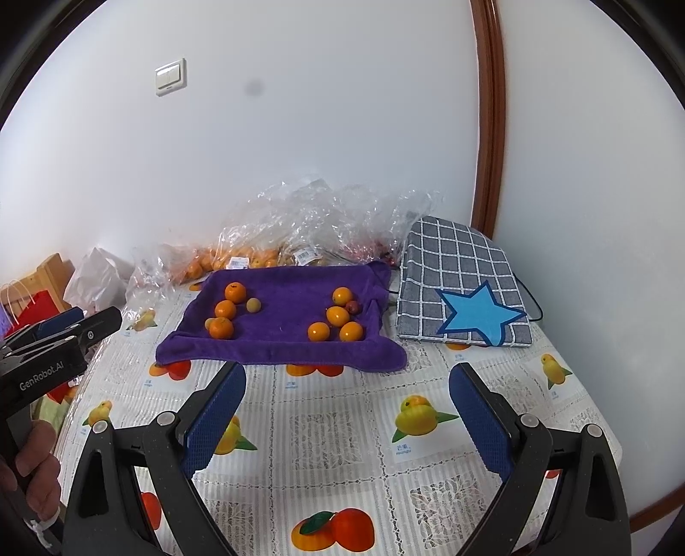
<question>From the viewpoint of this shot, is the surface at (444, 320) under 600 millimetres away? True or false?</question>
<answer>true</answer>
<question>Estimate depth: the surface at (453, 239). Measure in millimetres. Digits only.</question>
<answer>535</answer>
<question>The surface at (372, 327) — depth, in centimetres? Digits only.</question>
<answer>38.1</answer>
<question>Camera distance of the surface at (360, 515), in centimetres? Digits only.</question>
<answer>19.5</answer>
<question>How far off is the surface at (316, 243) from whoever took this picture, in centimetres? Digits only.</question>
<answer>56.2</answer>
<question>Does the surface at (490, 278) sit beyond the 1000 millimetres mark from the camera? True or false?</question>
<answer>false</answer>
